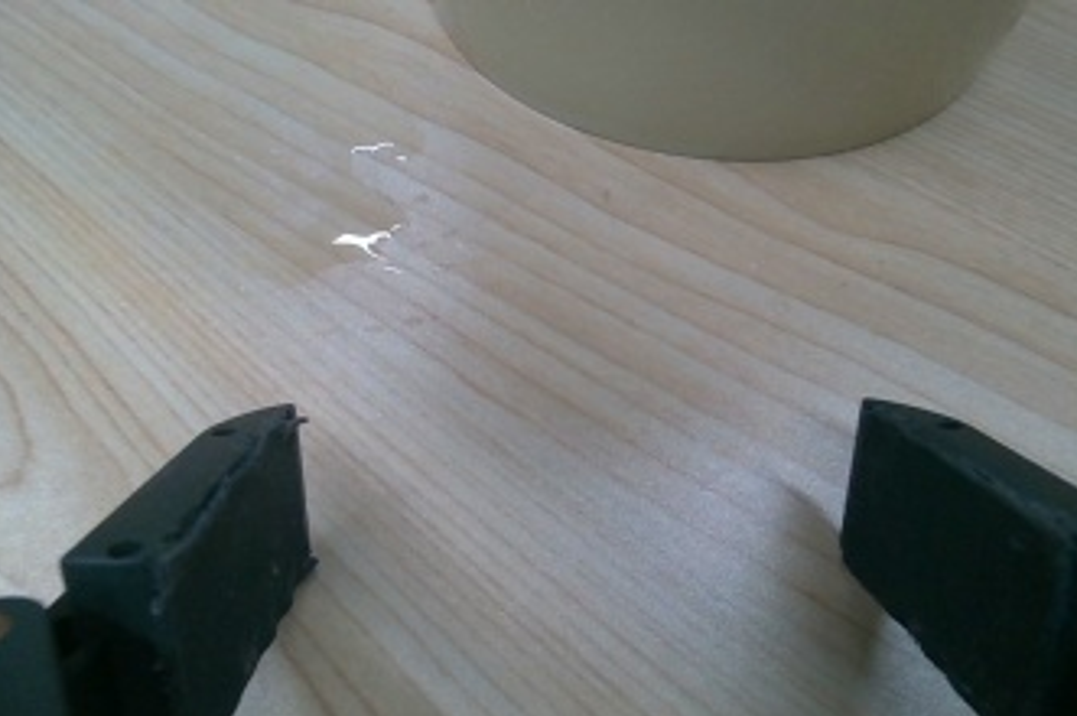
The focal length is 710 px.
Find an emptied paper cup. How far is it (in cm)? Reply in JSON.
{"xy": [733, 79], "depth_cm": 12.5}
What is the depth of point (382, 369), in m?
0.12
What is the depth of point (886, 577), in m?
0.08
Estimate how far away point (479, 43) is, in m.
0.15
